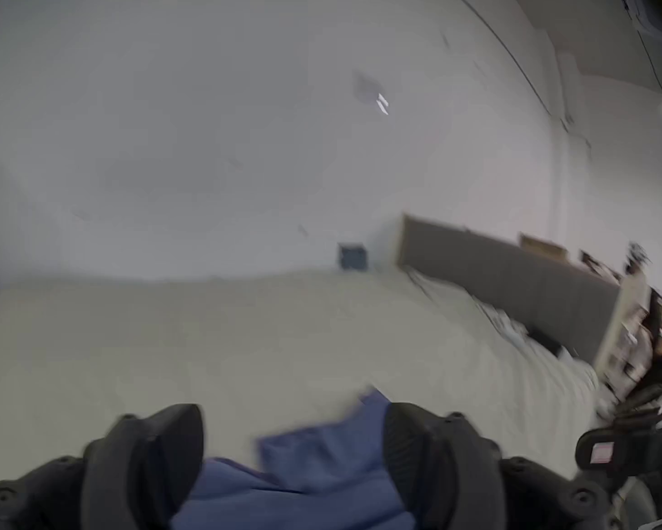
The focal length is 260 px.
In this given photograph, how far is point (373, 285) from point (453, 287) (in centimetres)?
40.0

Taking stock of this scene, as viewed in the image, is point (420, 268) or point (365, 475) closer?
point (365, 475)

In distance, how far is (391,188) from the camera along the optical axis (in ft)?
4.701

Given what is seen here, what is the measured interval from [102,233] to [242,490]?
1047mm

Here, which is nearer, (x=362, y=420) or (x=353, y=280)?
(x=362, y=420)

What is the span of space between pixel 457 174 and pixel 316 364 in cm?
175.0

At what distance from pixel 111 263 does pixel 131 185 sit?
0.331m

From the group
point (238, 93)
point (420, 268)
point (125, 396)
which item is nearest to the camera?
point (125, 396)

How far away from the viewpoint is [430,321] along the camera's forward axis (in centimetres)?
86.7

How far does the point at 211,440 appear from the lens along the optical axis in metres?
0.288

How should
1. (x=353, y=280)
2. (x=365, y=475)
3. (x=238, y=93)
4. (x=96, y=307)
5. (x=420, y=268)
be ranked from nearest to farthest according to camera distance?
(x=365, y=475), (x=96, y=307), (x=238, y=93), (x=353, y=280), (x=420, y=268)

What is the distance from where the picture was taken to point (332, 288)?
1070 millimetres

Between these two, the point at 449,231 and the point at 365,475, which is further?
the point at 449,231

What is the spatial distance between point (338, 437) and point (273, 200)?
983 millimetres

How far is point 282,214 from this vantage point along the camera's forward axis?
114.4 cm

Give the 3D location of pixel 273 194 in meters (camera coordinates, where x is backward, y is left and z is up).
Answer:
(-1.099, 0.246, 0.317)

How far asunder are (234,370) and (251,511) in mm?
306

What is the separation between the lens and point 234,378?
0.436 meters

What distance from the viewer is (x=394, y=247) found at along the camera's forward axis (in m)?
1.541

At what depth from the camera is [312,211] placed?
1.218 meters

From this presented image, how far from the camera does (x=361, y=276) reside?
1.318 meters

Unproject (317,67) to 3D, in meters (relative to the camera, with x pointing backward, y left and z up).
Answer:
(-1.038, 0.027, 0.975)

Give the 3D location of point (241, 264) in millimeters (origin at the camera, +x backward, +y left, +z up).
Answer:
(-1090, 395, 5)
